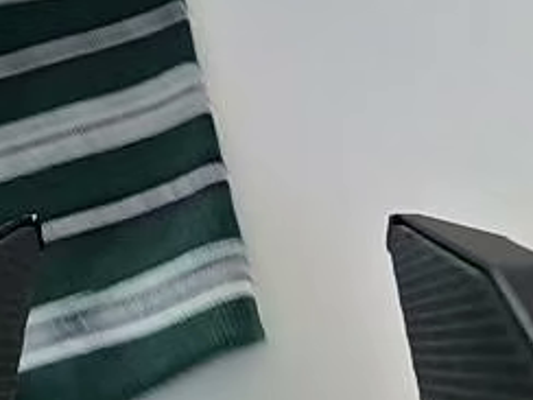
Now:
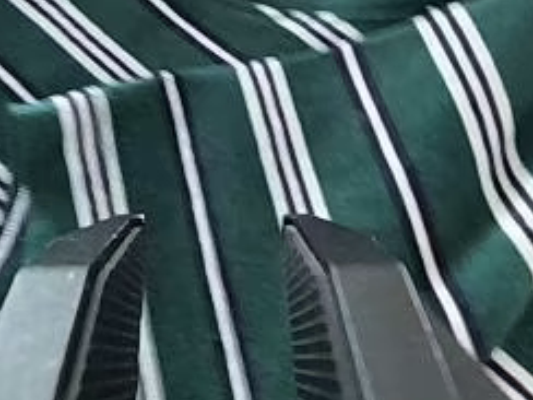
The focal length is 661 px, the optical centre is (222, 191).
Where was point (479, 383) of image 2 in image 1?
on the gripper
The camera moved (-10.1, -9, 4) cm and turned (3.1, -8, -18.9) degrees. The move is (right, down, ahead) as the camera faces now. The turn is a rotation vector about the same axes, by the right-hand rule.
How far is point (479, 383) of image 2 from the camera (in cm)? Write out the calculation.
Match in image 1: it moves with the camera, so can't triangulate
Estimated depth ≈ 6.2 cm
